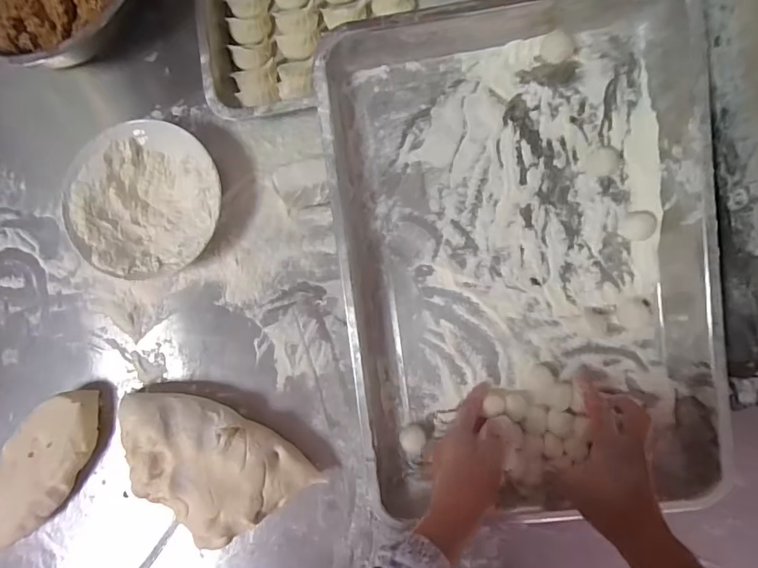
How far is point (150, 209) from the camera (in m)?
0.497
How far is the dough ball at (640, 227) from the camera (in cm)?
46.0
